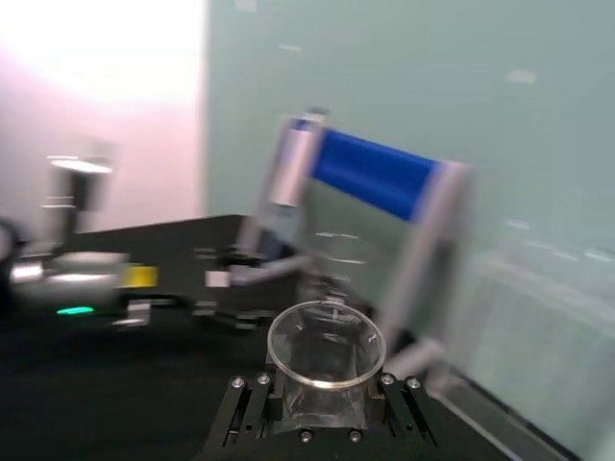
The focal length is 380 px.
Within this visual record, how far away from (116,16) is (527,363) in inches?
39.63

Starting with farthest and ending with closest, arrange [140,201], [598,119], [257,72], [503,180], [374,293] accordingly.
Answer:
1. [140,201]
2. [257,72]
3. [374,293]
4. [503,180]
5. [598,119]

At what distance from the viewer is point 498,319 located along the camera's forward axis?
446 mm

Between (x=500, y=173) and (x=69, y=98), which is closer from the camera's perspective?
(x=500, y=173)

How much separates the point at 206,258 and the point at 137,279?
7.3 centimetres

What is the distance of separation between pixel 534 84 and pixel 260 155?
0.55m

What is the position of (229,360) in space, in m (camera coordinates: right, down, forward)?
(-0.092, 0.158, 0.459)

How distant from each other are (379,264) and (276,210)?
18.1 cm

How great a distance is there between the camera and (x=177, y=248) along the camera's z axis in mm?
699

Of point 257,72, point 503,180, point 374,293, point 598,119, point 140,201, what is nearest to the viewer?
point 598,119

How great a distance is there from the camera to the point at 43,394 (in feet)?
1.26

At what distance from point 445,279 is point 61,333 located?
18.67 inches

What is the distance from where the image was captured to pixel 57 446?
1.109 ft

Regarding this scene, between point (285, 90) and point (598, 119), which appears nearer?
point (598, 119)

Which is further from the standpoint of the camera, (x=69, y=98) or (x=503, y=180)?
(x=69, y=98)

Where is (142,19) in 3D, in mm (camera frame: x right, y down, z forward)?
(-374, -486, 863)

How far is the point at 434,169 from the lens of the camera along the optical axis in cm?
38.3

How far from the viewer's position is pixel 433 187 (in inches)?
14.73

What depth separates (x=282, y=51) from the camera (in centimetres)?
70.3

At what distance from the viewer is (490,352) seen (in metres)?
0.46

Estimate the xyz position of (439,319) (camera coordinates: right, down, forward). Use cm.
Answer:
(17.4, 11.5, 48.8)

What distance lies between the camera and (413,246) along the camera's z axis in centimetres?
38.6

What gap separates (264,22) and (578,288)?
2.259 ft
